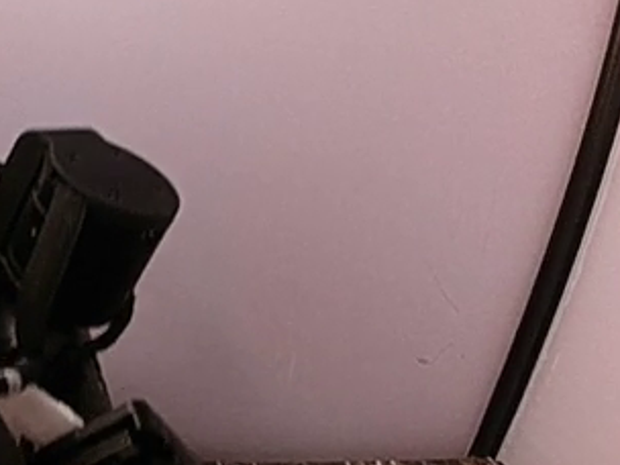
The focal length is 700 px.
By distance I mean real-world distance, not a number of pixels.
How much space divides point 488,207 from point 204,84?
37.5 centimetres

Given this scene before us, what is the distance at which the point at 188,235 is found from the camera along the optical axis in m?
0.692

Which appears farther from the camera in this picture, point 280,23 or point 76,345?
point 280,23

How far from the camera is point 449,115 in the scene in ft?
2.528

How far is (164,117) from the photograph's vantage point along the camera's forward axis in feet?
2.126

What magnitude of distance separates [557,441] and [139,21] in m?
0.698

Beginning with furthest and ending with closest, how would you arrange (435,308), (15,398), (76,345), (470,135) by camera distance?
(435,308)
(470,135)
(76,345)
(15,398)

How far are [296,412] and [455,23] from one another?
481 millimetres

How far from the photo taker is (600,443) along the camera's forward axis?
77.4 centimetres

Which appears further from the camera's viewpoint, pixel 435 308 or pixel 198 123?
pixel 435 308

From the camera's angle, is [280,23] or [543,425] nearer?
[280,23]

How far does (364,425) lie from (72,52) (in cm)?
55.6

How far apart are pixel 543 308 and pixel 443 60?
1.156 ft

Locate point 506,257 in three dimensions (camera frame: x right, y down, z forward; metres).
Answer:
(0.250, 0.028, 0.865)

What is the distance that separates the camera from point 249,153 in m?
0.692

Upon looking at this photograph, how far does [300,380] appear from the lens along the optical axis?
794 mm

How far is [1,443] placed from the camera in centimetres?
17.8

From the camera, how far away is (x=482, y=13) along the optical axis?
750mm

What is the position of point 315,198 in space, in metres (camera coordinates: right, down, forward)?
(0.005, -0.035, 0.735)

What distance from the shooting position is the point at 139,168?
0.276m

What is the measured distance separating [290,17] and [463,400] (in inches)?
21.52

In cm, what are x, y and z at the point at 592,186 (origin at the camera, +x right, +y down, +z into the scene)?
(36.2, -6.5, 85.1)

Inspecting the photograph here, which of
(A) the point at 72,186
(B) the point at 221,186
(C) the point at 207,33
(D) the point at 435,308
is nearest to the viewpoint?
(A) the point at 72,186
